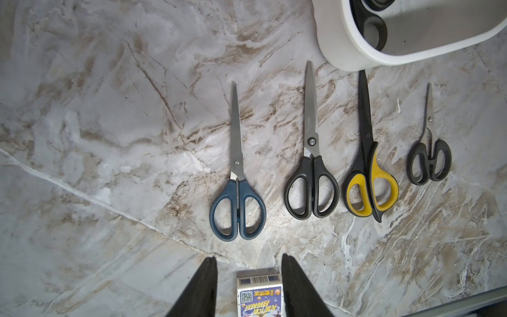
Q1. A point one quarter of the way from the black-handled scissors at [437, 145] toward the heaped scissors at [238, 190] lies on which side of the black-handled scissors at [437, 145], right or left?
[A] left [B] right
A1. A

Q2. For the black-handled scissors at [437, 145] to be kept by the crop, which half of the frame should be trimmed off, right or left?
[A] left [B] right
A2. A

